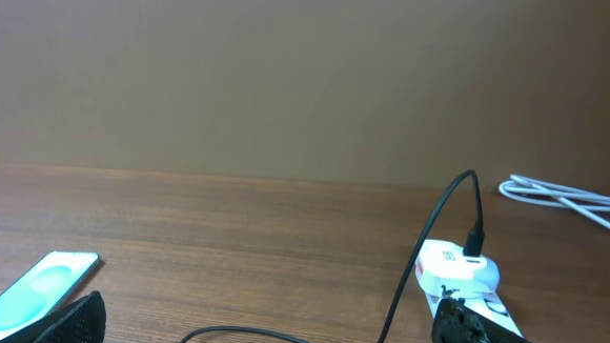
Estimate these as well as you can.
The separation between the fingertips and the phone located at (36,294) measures 14.2 inches.
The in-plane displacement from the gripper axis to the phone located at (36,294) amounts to 9.6 inches left and 6.9 inches down.
